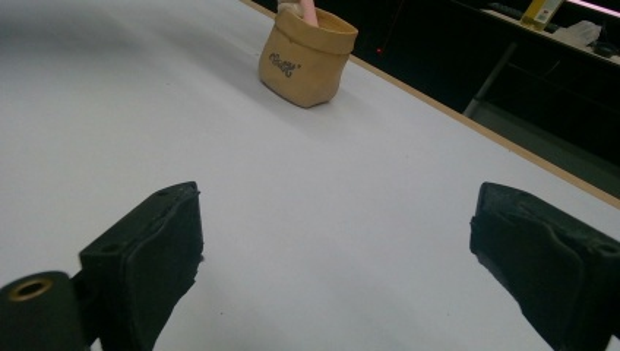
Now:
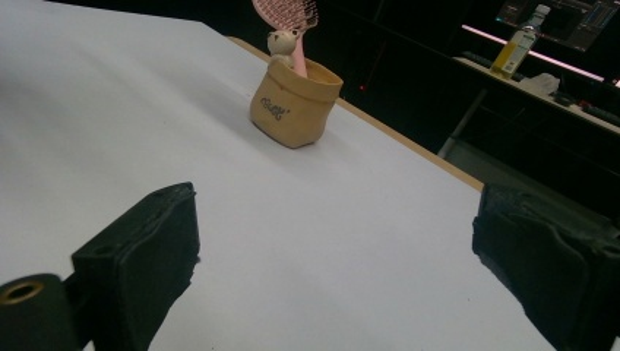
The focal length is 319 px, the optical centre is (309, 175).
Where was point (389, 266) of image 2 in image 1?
[412, 230]
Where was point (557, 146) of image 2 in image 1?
[594, 104]
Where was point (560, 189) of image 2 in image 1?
[594, 150]
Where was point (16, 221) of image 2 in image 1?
[10, 187]
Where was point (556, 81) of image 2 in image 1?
[597, 28]
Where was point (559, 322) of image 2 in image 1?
on the gripper
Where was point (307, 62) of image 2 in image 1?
[319, 12]
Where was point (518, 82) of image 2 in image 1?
[552, 34]
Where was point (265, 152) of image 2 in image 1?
[275, 113]
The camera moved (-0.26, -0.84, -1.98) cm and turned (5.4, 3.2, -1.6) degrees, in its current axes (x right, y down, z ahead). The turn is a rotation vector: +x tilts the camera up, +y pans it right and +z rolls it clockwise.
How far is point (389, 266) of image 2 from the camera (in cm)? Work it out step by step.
Match in image 1: (412, 230)
Lens distortion: small
Corrected for the turn = (412, 230) rotated by (-5.4, -3.2, 1.6) degrees = (393, 263)
Disparity in x = 393 − 389 = 4 px, too small to triangulate
Estimated depth ≈ 23.9 cm
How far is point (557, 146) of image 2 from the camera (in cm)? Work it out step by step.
Match in image 1: (594, 104)
Lens distortion: small
Corrected for the turn = (594, 104) rotated by (-5.4, -3.2, 1.6) degrees = (561, 145)
Disparity in x = 561 − 557 = 4 px, too small to triangulate
Estimated depth ≈ 143.0 cm
